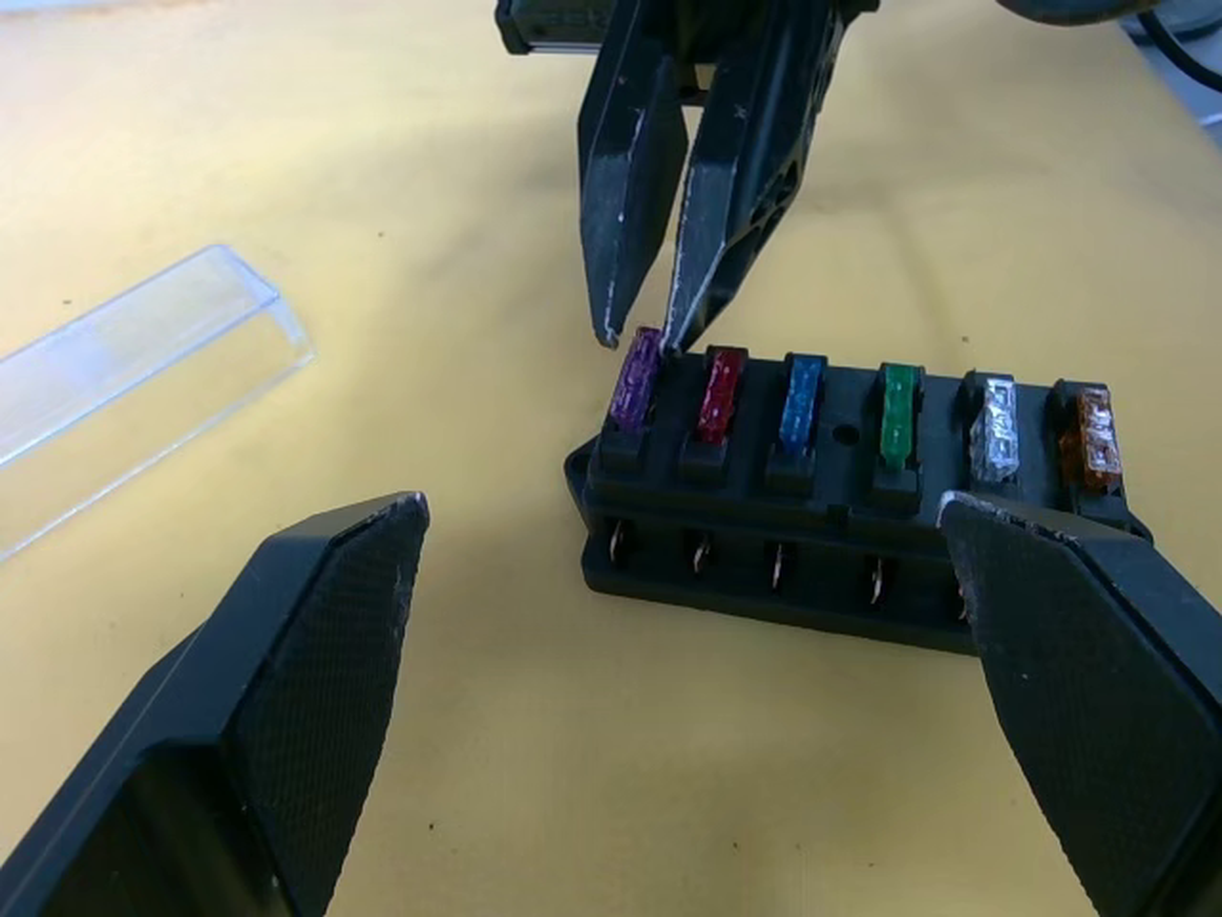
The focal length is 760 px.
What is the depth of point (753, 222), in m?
0.132
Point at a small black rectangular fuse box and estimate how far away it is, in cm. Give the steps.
Position in the image: (766, 488)
Edges: (842, 633), (871, 371)
Size in the image = sqrt((871 - 842)^2 + (633 - 371)^2) = 264 px
True size ≈ 5.2 cm
Depth = focal length * true size / size in the image = 760 * 5.2 / 264 = 15.0 cm
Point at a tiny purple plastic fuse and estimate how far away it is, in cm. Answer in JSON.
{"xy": [634, 390], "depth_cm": 14.8}
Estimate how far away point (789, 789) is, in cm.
13.0
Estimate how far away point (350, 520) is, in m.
0.086
